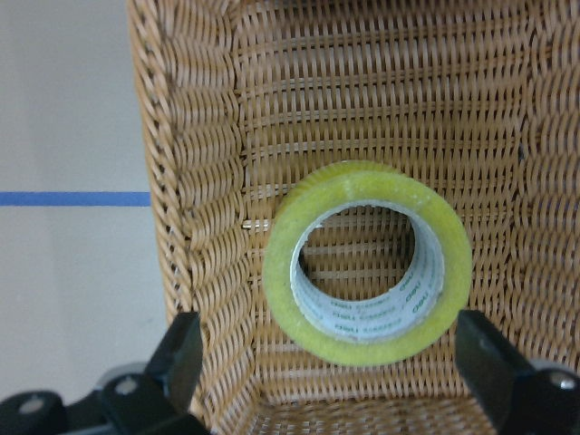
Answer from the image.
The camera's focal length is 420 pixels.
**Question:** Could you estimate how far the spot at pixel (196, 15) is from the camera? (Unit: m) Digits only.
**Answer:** 0.227

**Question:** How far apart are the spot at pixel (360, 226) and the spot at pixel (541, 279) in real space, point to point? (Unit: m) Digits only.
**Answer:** 0.114

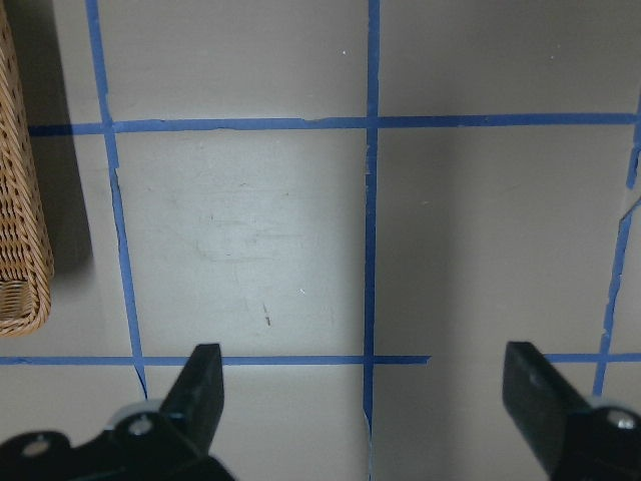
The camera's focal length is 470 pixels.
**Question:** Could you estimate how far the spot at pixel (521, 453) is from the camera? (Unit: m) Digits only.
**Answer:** 0.511

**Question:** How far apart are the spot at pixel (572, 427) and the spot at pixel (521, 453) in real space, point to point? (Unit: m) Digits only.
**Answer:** 0.476

